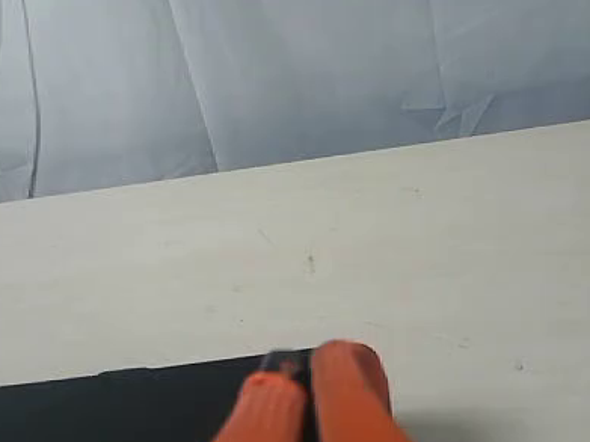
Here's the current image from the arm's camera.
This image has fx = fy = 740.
[request] Which sits in front relative to the camera, the spot at (382, 142) or the spot at (347, 261)?
A. the spot at (382, 142)
B. the spot at (347, 261)
[reply] B
